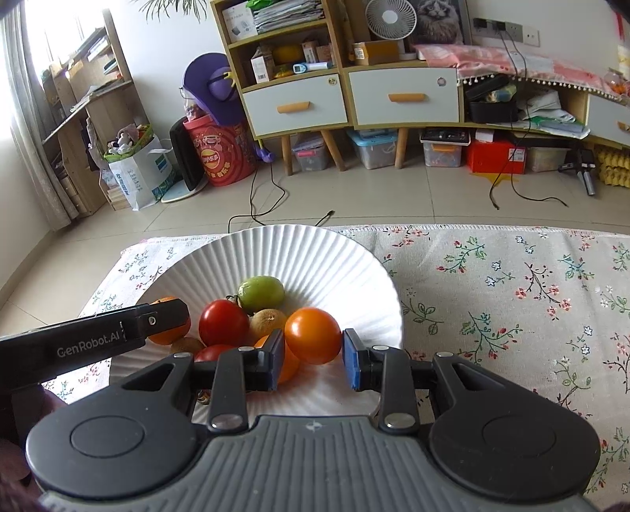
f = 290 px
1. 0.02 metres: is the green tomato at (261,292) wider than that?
Yes.
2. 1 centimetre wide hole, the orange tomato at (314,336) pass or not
No.
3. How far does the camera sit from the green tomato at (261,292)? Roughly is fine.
Depth: 21 centimetres.
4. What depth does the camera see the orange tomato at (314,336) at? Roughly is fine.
Its depth is about 13 centimetres.
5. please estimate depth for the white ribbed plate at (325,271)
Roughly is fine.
Roughly 22 centimetres.
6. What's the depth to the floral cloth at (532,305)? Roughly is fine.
Approximately 18 centimetres.
